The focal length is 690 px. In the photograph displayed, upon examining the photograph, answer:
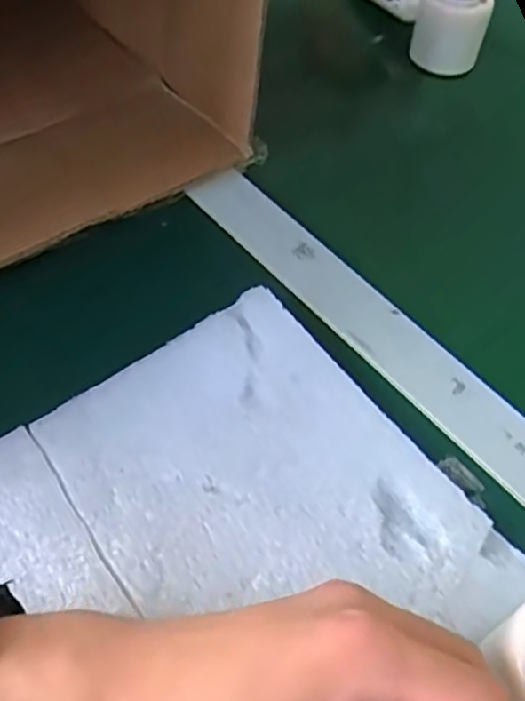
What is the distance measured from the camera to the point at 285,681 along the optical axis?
195mm

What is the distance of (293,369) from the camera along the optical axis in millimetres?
352

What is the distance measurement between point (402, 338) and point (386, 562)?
13.7 centimetres

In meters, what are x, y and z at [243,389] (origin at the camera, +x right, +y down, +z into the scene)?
(-0.009, 0.019, 0.344)

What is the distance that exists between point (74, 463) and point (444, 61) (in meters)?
0.447

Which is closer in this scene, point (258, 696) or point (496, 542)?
point (258, 696)

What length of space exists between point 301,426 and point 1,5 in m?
0.439

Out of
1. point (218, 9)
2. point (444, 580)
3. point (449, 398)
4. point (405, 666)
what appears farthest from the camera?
point (218, 9)

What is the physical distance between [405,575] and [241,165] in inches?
10.85

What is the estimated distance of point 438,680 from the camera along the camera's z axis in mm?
191

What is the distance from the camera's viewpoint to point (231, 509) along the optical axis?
1.015 feet

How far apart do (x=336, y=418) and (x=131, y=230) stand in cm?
17.3

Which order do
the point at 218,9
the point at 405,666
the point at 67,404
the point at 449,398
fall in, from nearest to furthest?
the point at 405,666 → the point at 67,404 → the point at 449,398 → the point at 218,9

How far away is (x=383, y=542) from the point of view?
0.306 metres

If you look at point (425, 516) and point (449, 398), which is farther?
point (449, 398)

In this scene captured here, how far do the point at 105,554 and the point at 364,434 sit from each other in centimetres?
13.1

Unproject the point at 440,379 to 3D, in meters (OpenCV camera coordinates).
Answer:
(0.096, 0.016, 0.374)

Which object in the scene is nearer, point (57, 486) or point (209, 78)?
point (57, 486)

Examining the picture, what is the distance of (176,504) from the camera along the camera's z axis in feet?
1.010

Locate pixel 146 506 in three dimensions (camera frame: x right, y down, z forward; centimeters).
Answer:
(-5.1, 6.8, 30.5)

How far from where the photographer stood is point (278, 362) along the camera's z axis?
0.353 metres

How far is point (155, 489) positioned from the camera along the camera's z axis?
311 millimetres

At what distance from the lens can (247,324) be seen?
365mm
